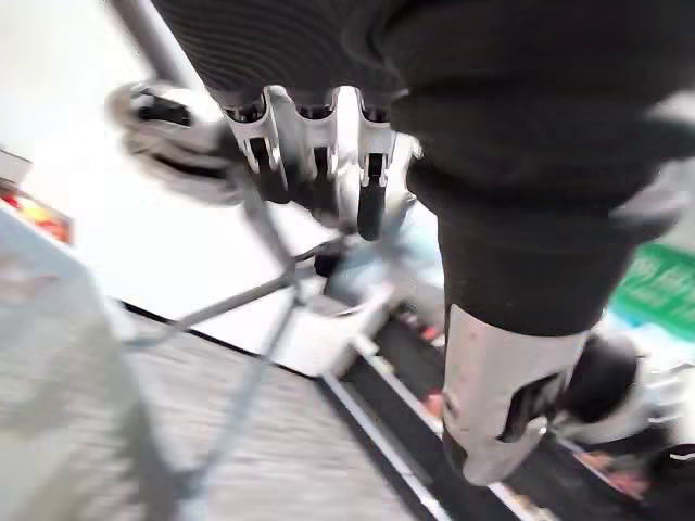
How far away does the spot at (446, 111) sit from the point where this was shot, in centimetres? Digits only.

6

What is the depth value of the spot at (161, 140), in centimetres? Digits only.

20

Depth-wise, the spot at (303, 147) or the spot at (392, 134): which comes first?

spot at (392, 134)

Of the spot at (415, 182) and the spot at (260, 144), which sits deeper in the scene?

spot at (260, 144)

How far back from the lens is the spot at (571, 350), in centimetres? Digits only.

12

